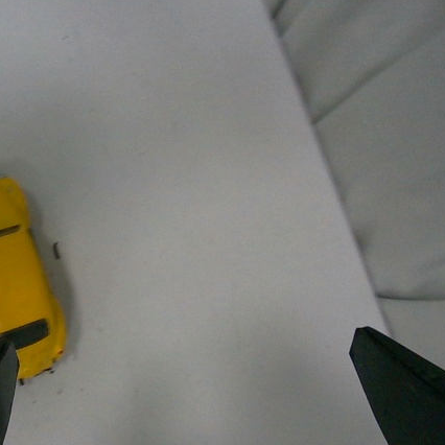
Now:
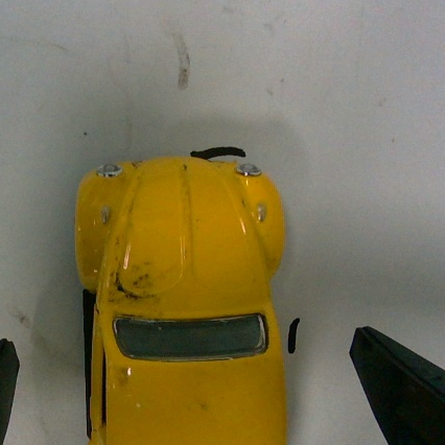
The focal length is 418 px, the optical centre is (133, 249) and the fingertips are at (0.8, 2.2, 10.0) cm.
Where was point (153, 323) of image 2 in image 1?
out of view
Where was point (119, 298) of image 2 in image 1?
out of view
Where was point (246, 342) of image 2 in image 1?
[12, 232]
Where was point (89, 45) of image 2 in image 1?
out of view
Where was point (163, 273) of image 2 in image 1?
out of view
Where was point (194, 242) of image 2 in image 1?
out of view
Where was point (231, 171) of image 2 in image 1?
out of view
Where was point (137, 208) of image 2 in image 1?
out of view
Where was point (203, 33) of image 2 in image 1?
out of view
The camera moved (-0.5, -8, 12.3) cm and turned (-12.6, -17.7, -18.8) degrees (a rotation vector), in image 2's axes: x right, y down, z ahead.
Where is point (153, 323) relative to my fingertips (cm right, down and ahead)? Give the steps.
In image 1: out of view, so can't triangulate
Depth ≈ 8.3 cm
Right of the camera = (x − centre x) × depth / focal length = (153 − 133) × 8.3 / 418 = 0.4 cm
Down from the camera = (y − centre y) × depth / focal length = (323 − 249) × 8.3 / 418 = 1.5 cm
Offset = (right, down, depth) − fingertips = (0.4, 1.5, 8.3) − (0.8, 2.2, 10.0) = (-0.4, -0.7, -1.7) cm
Would the fingertips close on that exact spot? maybe
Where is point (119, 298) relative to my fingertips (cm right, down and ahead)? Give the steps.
In image 1: out of view, so can't triangulate
Depth ≈ 8.3 cm
Right of the camera = (x − centre x) × depth / focal length = (119 − 133) × 8.3 / 418 = -0.3 cm
Down from the camera = (y − centre y) × depth / focal length = (298 − 249) × 8.3 / 418 = 1.0 cm
Offset = (right, down, depth) − fingertips = (-0.3, 1.0, 8.3) − (0.8, 2.2, 10.0) = (-1.1, -1.2, -1.7) cm
Would the fingertips close on that exact spot? no
